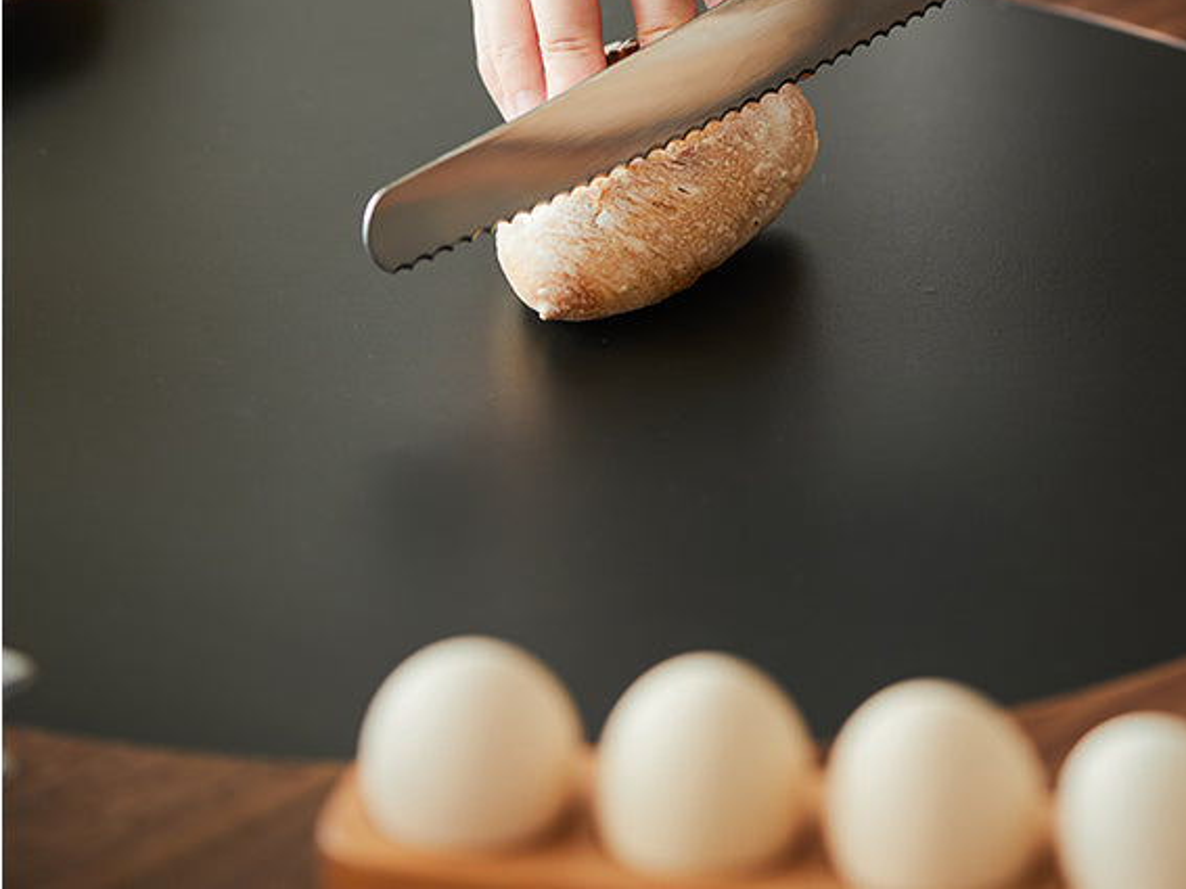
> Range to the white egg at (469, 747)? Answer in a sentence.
Measured from the camera, the white egg at (469, 747) is 0.570 meters away.
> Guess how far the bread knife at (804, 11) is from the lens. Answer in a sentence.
The camera is separated from the bread knife at (804, 11) by 0.821 meters.
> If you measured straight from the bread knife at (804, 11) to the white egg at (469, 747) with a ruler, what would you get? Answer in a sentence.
The white egg at (469, 747) lies at a distance from the bread knife at (804, 11) of about 0.292 meters.
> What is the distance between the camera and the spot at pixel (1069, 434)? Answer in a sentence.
The spot at pixel (1069, 434) has a depth from the camera of 0.756 meters.
